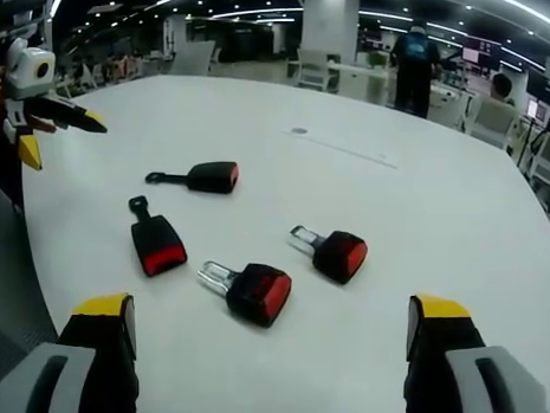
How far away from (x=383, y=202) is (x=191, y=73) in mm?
1588

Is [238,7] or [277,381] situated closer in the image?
[277,381]

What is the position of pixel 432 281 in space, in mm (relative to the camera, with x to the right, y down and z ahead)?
(200, 97, 264)

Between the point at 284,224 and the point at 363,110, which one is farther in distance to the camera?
the point at 363,110

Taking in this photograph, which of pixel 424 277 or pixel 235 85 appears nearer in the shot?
pixel 424 277

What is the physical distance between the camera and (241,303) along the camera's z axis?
0.21 metres

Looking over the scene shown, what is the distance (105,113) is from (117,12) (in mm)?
5887

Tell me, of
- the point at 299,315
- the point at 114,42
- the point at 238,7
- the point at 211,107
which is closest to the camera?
the point at 299,315

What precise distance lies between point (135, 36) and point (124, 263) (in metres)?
6.04

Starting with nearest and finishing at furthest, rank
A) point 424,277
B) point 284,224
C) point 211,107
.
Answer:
point 424,277
point 284,224
point 211,107

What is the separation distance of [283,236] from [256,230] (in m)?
0.04

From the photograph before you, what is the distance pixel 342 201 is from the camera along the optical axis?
401 mm

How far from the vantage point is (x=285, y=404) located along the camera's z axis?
15.3 cm

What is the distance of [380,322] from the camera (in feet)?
0.72

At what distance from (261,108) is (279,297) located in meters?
0.77

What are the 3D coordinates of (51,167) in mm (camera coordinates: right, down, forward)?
(-554, -89, 433)

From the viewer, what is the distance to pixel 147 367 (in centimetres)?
16.2

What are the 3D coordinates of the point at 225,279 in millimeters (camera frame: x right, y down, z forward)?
(-51, 77, 250)

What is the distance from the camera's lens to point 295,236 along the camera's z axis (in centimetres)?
32.3

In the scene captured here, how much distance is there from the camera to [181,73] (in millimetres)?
1507

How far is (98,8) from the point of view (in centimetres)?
331.9

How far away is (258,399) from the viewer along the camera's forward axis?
15.6cm

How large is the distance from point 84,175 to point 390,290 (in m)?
0.57
